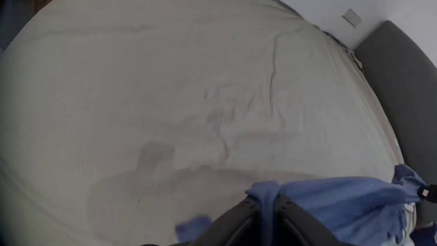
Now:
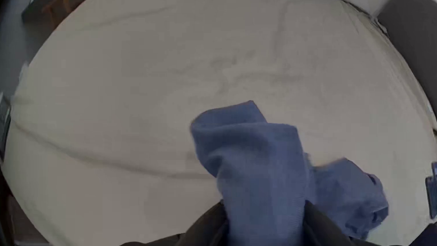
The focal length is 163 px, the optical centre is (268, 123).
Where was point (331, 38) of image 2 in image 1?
[317, 81]
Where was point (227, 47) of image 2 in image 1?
[227, 94]
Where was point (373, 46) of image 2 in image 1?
[350, 85]
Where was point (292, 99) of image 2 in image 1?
[289, 156]
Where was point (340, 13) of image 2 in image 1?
[323, 48]
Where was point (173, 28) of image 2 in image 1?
[166, 57]
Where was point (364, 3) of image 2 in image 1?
[343, 36]
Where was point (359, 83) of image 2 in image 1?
[340, 131]
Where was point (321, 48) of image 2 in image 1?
[310, 95]
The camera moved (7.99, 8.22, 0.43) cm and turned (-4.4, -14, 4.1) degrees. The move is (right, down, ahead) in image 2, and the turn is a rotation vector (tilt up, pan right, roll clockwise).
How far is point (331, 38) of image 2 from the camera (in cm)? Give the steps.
In image 1: (317, 81)
Lens distortion: too large to triangulate
Estimated depth ≈ 49.0 cm
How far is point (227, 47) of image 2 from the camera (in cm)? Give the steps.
In image 1: (227, 94)
Lens distortion: too large to triangulate
Estimated depth ≈ 32.1 cm
